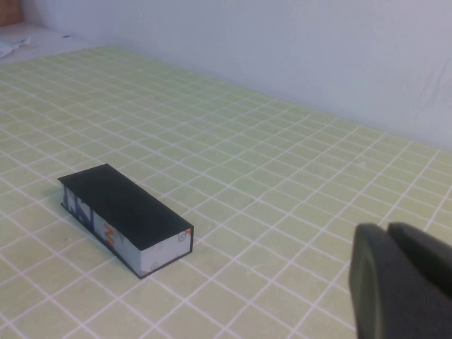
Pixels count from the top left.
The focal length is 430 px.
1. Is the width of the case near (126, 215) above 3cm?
Yes.
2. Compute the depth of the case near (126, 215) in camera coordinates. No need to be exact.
Approx. 45cm.
